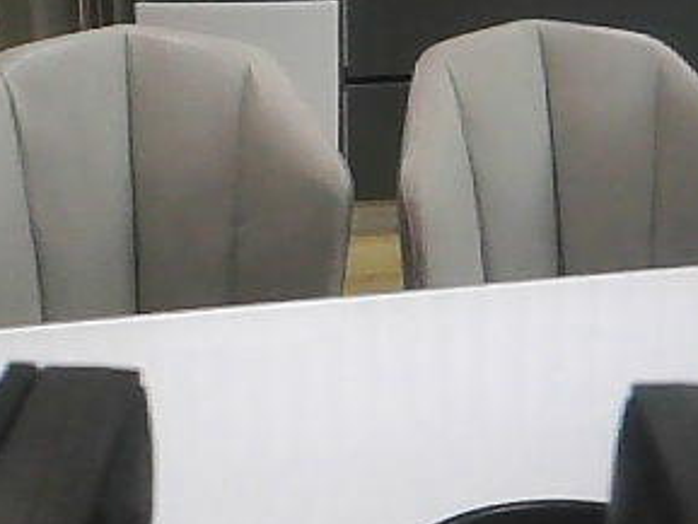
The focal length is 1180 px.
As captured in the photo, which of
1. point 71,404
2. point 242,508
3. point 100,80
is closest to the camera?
point 71,404

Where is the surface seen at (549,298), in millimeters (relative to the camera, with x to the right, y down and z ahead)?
(171, 31, 1013)

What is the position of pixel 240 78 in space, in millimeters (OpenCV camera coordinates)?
(-130, -219, 1404)

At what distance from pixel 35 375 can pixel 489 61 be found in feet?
4.58

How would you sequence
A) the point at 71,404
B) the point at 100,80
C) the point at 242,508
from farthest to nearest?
the point at 100,80 → the point at 242,508 → the point at 71,404

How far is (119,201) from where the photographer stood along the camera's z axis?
1408 mm

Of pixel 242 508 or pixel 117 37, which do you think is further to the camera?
pixel 117 37

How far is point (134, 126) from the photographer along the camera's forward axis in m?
1.42

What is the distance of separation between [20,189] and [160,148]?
168 mm

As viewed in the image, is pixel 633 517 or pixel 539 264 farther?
pixel 539 264

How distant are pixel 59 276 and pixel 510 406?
2.389ft

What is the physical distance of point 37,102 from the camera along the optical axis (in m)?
1.36

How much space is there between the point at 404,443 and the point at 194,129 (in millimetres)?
725

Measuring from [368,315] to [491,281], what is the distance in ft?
1.64

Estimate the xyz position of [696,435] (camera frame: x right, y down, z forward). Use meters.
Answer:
(0.029, 0.014, 0.100)

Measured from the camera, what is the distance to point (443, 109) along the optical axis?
140.3cm

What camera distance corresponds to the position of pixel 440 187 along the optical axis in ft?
4.49

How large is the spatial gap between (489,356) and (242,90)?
61.7cm

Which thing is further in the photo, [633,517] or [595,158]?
[595,158]

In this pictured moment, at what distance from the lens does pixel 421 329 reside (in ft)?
3.10

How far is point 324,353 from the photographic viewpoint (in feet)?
2.95

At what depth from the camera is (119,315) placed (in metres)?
1.43

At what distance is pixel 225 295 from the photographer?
1.42 metres
